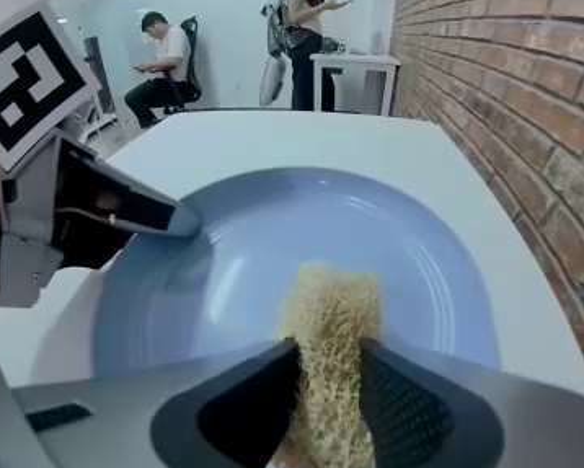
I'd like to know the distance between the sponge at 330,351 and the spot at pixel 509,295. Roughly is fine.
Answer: Going straight from the sponge at 330,351 to the spot at pixel 509,295 covers 164 millimeters.
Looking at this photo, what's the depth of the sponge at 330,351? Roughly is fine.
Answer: The distance from the camera to the sponge at 330,351 is 97 millimeters.
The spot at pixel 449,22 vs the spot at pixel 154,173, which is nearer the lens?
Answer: Of the two, the spot at pixel 449,22 and the spot at pixel 154,173, the one nearest the camera is the spot at pixel 154,173.
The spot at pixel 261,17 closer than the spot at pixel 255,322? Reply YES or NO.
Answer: NO
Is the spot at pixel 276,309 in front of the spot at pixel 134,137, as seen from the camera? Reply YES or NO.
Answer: YES
